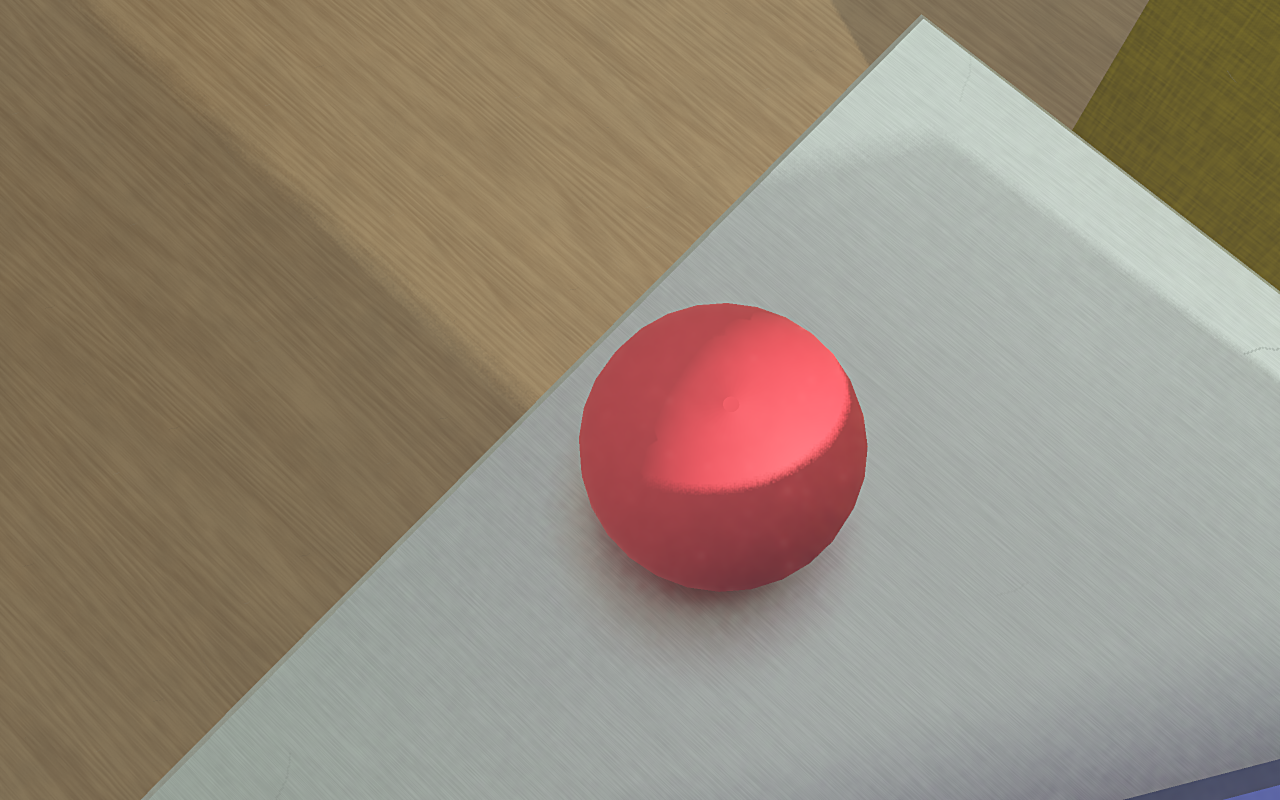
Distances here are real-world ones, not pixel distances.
A straight line from the spot at pixel x=417, y=412 to the spot at pixel x=829, y=449 would be 37.4 inches long.
A straight line from the ball at x=723, y=447 to the spot at pixel x=441, y=289 would be 38.9 inches long.
A straight line from the spot at pixel x=876, y=483 to the spot at pixel x=1109, y=155 would be 28.6 inches long.
A straight line from the spot at pixel x=774, y=417 to the spot at pixel x=863, y=405 would be 3.1 inches long.
The spot at pixel x=863, y=405 appears at a camera distance of 15.8 inches.
